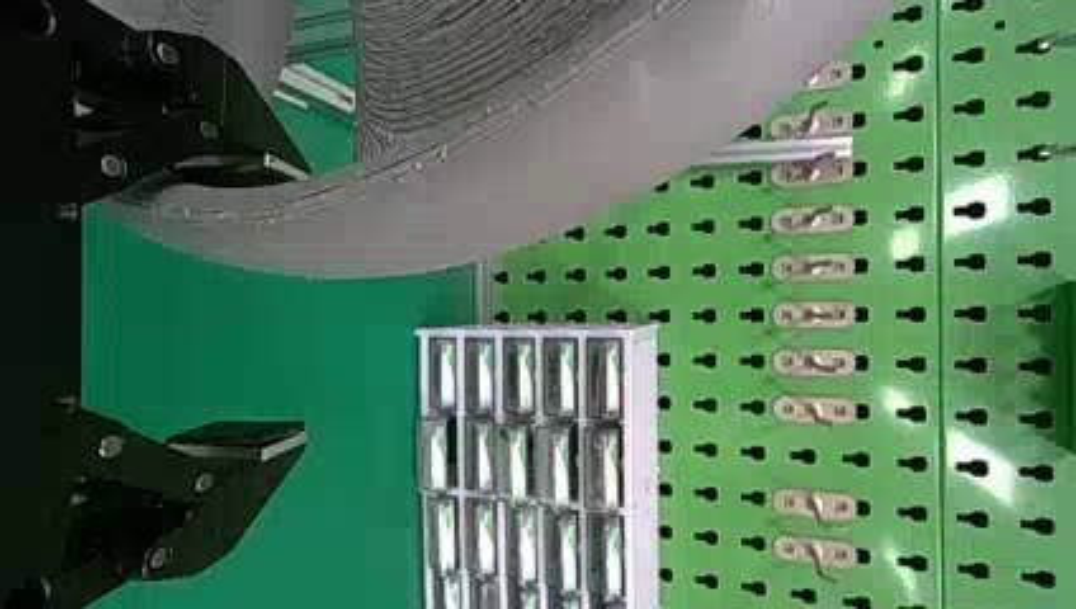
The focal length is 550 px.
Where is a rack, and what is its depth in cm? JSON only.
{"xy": [539, 463], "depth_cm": 50.3}
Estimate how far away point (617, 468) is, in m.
0.480
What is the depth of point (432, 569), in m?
0.557
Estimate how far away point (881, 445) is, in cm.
54.8
